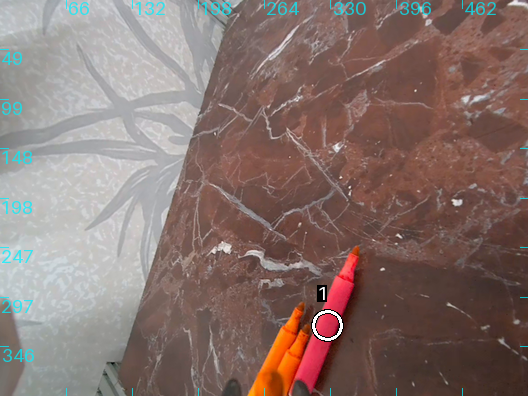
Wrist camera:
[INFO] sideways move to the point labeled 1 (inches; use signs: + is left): -2.1
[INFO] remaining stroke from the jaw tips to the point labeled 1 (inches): 4.4
